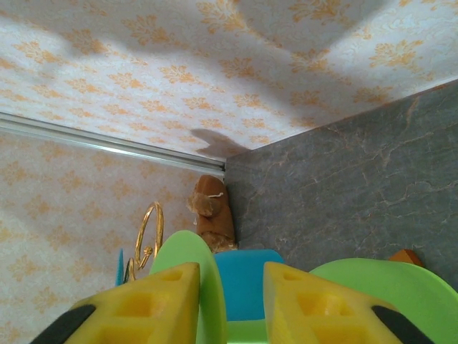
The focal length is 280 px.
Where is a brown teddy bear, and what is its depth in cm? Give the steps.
Position in the image: (209, 200)
Opposite edges: (197, 216), (230, 210)
Size in the image = √((230 − 197)² + (216 − 210)²) = 34 px
Real size ≈ 9.0 cm
Distance from the camera = focal length × real size ÷ size in the image = 280 × 9.0 ÷ 34 = 74.1 cm
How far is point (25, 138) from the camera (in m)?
0.682
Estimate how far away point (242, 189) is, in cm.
74.0
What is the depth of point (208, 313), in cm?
8.4
